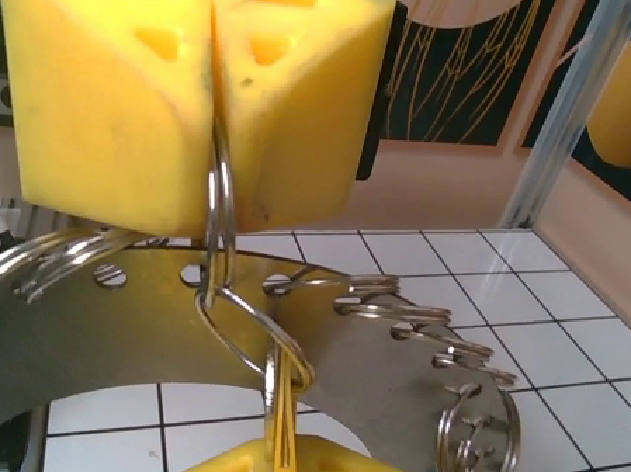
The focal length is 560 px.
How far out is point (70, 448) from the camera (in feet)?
1.464

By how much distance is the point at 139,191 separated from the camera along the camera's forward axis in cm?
6.2

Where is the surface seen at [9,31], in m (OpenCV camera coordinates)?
(-0.037, -0.025, 0.065)

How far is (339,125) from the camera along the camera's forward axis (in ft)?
0.240

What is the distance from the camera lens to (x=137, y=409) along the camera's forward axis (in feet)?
1.616

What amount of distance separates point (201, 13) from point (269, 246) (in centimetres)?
68.3

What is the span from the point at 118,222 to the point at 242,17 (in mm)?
28

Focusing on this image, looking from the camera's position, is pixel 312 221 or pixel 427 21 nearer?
pixel 312 221

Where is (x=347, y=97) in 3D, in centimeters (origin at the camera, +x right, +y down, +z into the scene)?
(0.4, -1.8, 7.2)

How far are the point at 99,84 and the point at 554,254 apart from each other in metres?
0.892

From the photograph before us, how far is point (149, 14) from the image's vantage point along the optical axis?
2.45 inches

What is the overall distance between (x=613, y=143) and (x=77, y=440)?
0.788m

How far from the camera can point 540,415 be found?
1.924ft

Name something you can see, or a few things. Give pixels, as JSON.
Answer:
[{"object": "thin yellow-orange key", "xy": [277, 429]}, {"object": "flat grey keyring", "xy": [89, 329]}]

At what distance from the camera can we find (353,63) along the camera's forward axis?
71 mm

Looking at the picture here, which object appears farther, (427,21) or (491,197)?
(491,197)

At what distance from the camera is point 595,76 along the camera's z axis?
839 mm

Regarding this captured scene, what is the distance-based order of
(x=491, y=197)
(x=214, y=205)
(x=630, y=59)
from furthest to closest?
1. (x=491, y=197)
2. (x=630, y=59)
3. (x=214, y=205)
